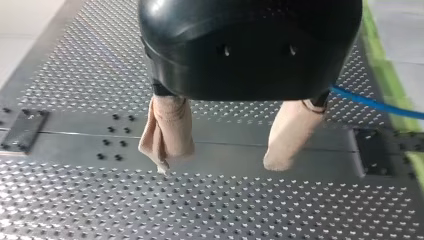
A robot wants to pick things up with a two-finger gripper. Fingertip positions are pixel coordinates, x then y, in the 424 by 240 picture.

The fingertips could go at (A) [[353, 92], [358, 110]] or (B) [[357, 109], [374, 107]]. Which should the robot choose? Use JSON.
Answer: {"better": "B", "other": "finger_hits_object"}

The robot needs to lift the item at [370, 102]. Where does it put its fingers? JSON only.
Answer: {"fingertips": [[364, 92], [364, 122]]}

